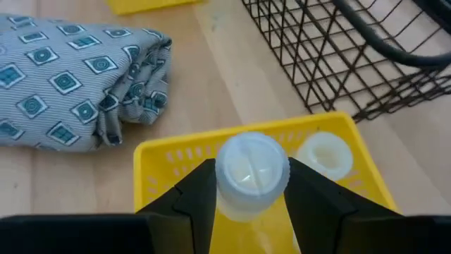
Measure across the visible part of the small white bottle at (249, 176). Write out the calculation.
True size ≈ 2.9 cm
Opposite edges: (216, 178), (289, 175)
Apparent size = √((289 - 216)² + (178 - 175)²) = 73 px
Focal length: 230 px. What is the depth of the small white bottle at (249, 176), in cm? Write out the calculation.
Distance from the camera = focal length · true size / apparent size = 230 · 2.9 / 73 = 9.1 cm
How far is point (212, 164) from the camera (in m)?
0.097
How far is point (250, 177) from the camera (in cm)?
8.9
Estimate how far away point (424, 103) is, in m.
0.239
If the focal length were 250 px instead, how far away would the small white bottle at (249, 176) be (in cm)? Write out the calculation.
Distance from the camera = focal length · true size / apparent size = 250 · 2.9 / 73 = 9.9 cm
